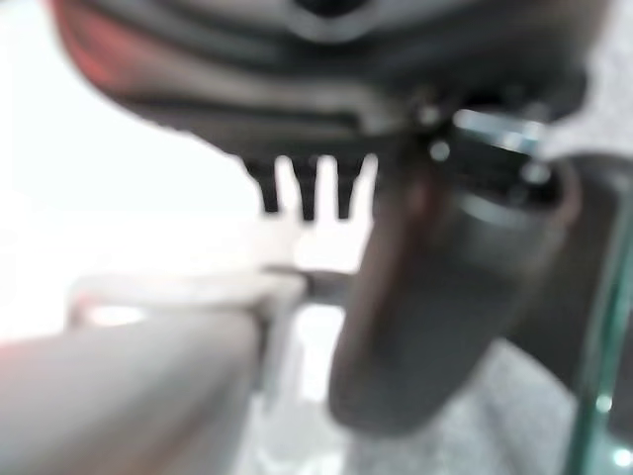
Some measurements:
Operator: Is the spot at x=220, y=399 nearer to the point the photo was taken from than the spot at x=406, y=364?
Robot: No.
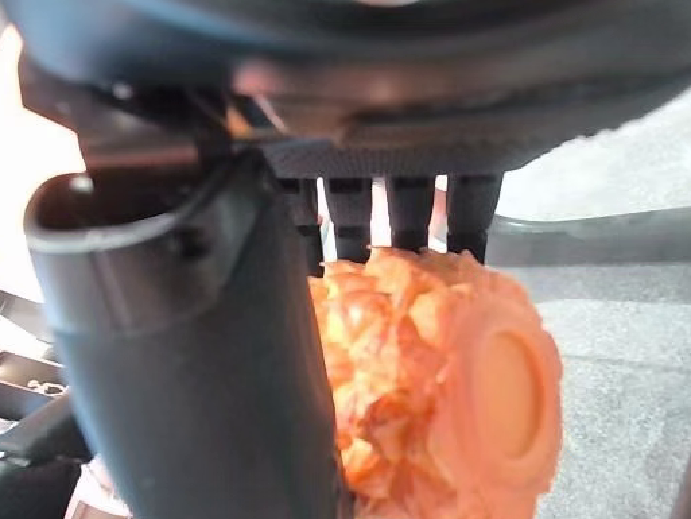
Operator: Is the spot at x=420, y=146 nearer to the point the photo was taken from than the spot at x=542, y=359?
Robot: Yes.
